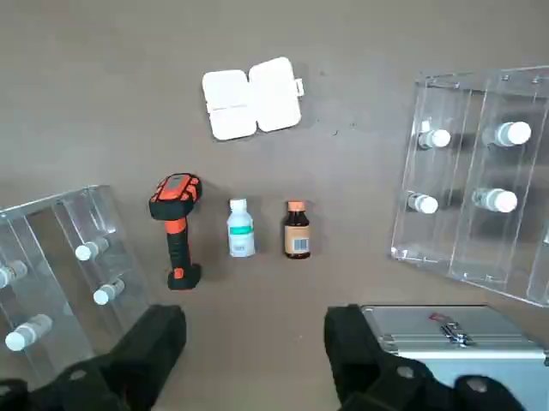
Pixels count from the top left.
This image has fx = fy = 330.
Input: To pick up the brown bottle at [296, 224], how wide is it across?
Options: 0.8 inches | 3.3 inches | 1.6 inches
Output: 1.6 inches
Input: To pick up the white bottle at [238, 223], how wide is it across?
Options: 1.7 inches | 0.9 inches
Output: 1.7 inches
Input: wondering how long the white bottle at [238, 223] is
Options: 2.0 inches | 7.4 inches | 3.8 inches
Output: 3.8 inches
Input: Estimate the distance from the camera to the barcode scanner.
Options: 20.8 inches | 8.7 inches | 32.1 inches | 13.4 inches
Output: 20.8 inches
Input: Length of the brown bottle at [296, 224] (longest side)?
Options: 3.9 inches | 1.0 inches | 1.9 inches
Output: 3.9 inches
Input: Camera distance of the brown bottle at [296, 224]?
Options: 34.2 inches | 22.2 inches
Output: 22.2 inches
